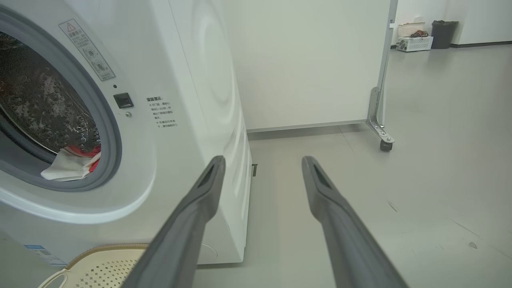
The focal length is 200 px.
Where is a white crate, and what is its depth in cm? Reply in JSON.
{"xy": [414, 43], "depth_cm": 261.0}
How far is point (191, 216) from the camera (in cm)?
7.2
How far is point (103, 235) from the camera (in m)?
0.433
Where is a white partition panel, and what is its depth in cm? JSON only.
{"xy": [312, 60], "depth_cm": 78.4}
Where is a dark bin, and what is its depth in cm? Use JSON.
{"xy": [444, 33], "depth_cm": 253.5}
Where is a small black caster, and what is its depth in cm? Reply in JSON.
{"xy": [386, 145], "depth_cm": 79.2}
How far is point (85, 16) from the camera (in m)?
0.208
